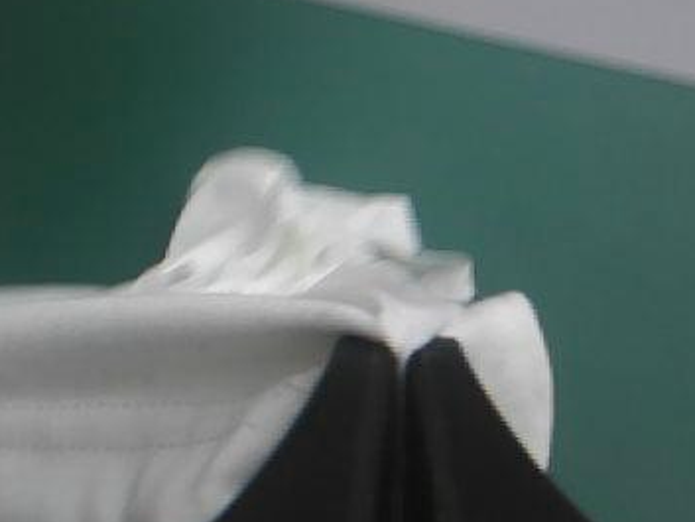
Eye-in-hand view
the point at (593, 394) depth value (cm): 56.1
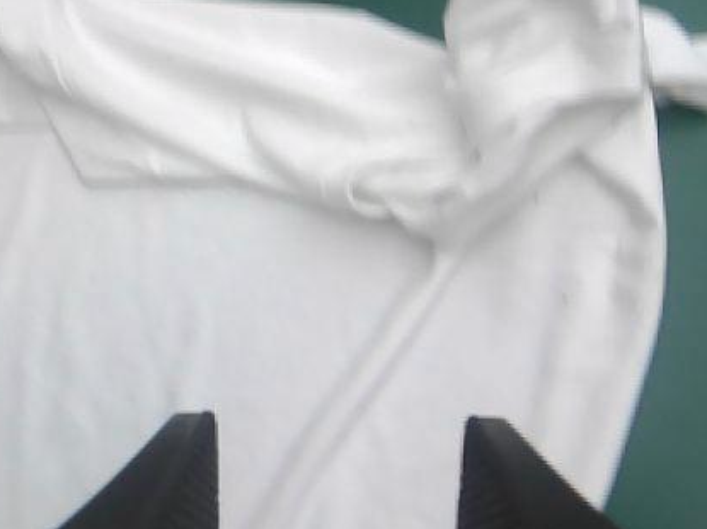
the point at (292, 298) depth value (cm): 43.9
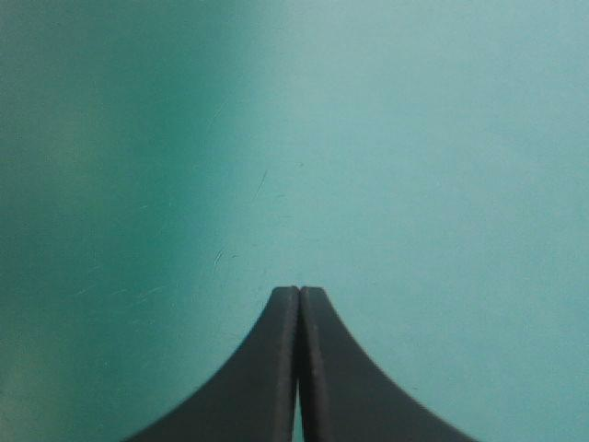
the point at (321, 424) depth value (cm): 6.4
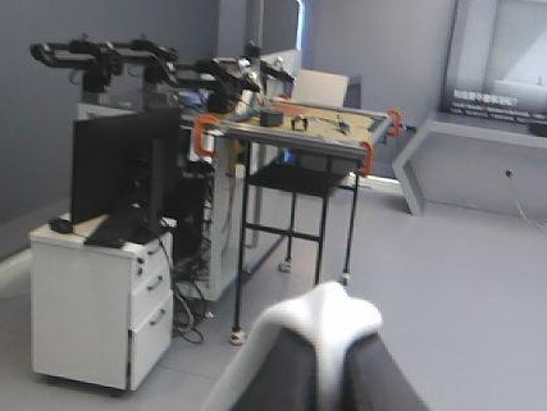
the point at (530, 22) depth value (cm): 374.1
